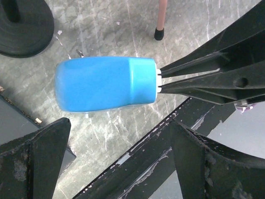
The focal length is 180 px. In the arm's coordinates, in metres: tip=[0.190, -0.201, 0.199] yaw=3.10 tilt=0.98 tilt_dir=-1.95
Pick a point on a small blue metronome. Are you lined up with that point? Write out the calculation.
Small blue metronome: pixel (104, 85)
Spot straight below the gripper: (75, 111)
Error right in the picture ≈ -0.006 m (measured in the arm's xy plane; from this camera angle, the point appears right of the landing spot)
Error up in the picture ≈ 0.031 m
Picture right, in the arm's axes = (cos(yaw), sin(yaw)) = (cos(3.10), sin(3.10)) = (-0.999, 0.042)
Picture up, in the arm's axes = (-sin(yaw), cos(yaw)) = (-0.042, -0.999)
Move = error right * picture right + error up * picture up = -0.006 * (-0.999, 0.042) + 0.031 * (-0.042, -0.999) = (0.005, -0.031) m
New position = tip + move = (0.190, -0.201) + (0.005, -0.031) = (0.195, -0.232) m
Length of the move = sqrt(0.005^2 + (-0.031)^2) = 0.031 m
Lined up (within 0.02 m)? 0.031 >= 0.02, so no
